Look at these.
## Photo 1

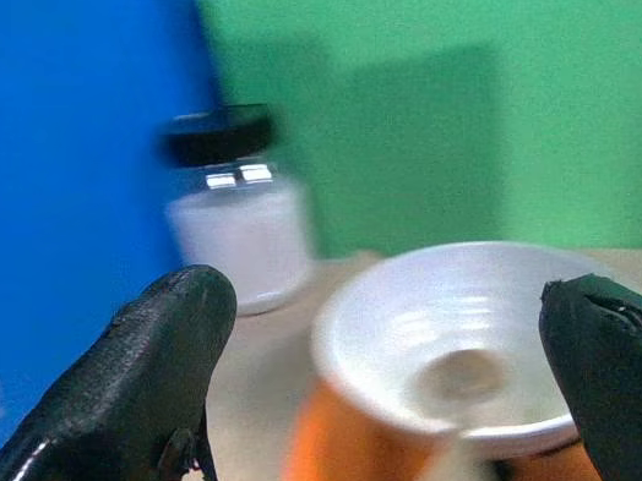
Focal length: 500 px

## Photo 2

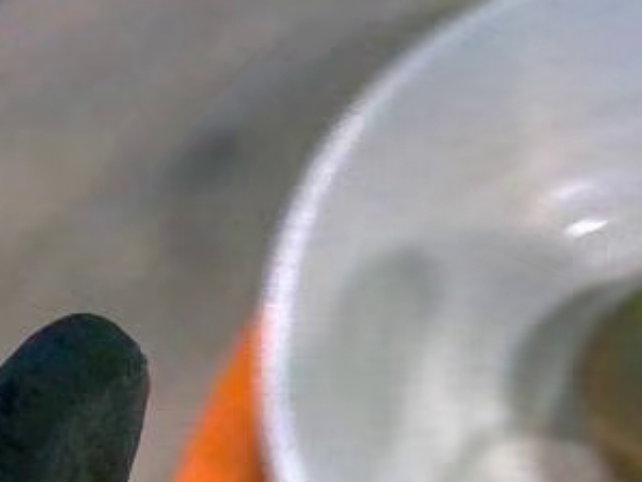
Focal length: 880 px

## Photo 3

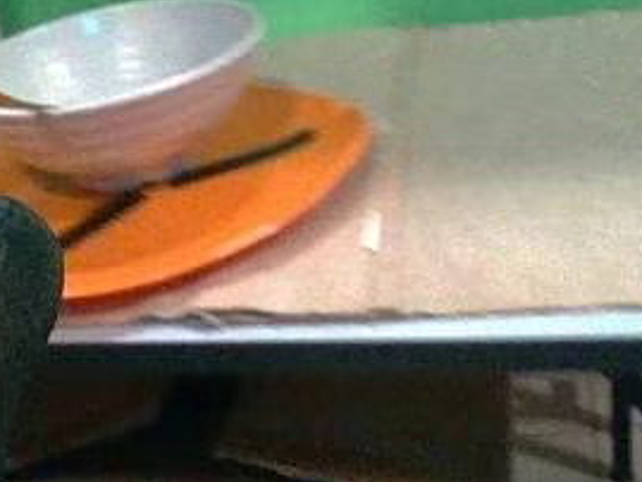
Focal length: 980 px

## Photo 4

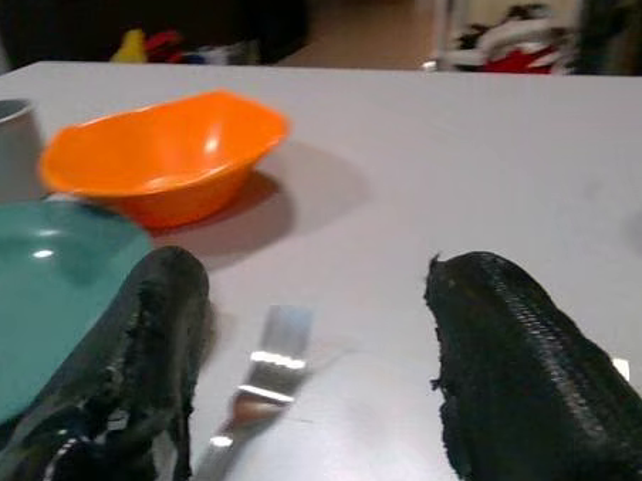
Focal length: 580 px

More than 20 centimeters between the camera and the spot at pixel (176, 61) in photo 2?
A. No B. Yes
B

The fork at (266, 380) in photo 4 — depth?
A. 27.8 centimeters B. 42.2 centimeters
A

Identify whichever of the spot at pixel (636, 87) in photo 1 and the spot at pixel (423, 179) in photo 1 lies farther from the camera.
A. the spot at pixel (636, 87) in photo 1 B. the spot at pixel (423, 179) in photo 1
B

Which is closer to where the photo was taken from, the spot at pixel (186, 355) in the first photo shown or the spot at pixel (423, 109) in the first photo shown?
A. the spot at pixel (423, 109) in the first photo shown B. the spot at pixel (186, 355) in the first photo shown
B

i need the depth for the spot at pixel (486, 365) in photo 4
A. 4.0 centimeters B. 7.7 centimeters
B

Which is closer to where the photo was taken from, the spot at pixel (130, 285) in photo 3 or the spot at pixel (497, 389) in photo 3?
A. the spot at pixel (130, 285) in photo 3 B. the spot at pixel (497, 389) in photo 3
A

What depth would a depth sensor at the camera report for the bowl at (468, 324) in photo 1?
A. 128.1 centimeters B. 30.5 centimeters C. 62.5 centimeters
B

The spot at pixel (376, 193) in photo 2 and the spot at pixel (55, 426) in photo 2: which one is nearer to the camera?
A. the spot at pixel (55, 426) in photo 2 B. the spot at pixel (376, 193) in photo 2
A

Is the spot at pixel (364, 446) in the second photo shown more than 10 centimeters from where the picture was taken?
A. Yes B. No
A

